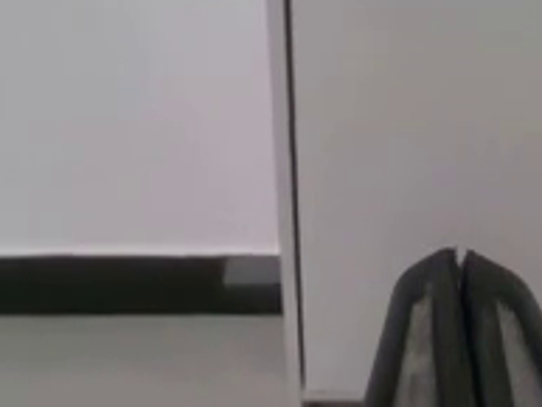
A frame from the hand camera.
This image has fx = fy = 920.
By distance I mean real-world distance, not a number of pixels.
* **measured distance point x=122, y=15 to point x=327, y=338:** 0.311 m
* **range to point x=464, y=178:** 0.505 m
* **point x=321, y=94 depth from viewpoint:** 0.477 m
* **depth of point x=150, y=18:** 0.731 m
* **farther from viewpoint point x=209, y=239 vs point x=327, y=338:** Point x=209, y=239
